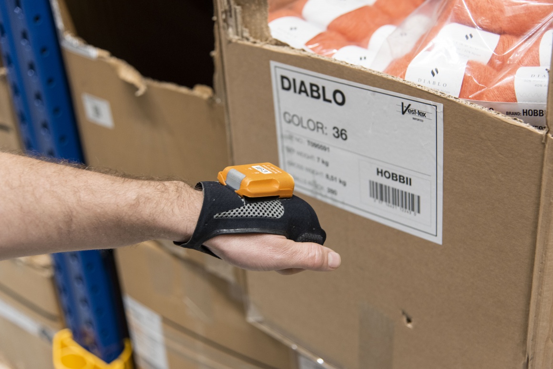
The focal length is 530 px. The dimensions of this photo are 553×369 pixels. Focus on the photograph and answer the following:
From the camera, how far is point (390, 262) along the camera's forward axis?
56cm

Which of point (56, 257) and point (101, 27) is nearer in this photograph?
point (101, 27)

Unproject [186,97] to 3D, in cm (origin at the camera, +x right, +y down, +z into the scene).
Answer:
(-12, -12, 73)

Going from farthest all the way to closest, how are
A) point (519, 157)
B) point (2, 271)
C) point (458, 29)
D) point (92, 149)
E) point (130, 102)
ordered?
point (2, 271)
point (92, 149)
point (130, 102)
point (458, 29)
point (519, 157)

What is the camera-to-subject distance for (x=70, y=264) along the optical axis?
1.10 metres

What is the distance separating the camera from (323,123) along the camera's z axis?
1.84 feet

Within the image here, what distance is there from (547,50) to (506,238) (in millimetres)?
160

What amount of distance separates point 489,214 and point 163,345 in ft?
2.59

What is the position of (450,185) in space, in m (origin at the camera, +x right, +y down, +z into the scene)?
(0.16, 0.00, 0.48)

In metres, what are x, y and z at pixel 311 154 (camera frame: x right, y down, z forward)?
(0.04, -0.03, 0.60)

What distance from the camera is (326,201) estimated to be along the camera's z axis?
0.60m

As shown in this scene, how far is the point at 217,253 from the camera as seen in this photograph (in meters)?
0.53

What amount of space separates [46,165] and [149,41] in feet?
1.52

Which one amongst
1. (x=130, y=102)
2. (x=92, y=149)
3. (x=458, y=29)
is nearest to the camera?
(x=458, y=29)

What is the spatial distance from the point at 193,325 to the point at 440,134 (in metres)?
0.65

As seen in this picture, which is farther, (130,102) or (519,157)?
(130,102)

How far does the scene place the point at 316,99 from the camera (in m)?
0.56

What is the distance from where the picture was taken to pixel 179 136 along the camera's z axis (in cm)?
78

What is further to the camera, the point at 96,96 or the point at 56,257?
the point at 56,257

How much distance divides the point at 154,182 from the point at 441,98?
29 cm

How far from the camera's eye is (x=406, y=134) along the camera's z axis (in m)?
0.49

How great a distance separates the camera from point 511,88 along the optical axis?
1.45ft

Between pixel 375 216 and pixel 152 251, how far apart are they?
518 millimetres
